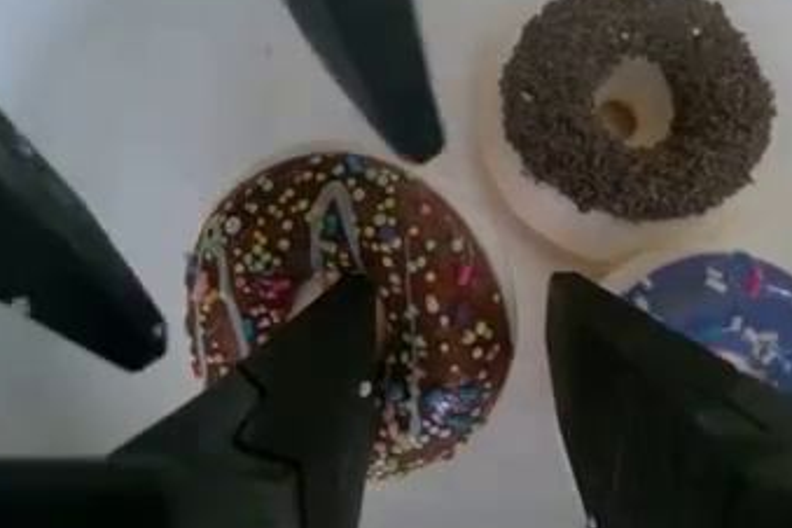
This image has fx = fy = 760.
Q: On which side should I place a label so it sits over the tiny chocolate donut at <615, 22>, right or left?
A: right
Q: Would nudging the camera leftward bring the tiny chocolate donut at <615, 22> closer to the middle of the view?
A: no
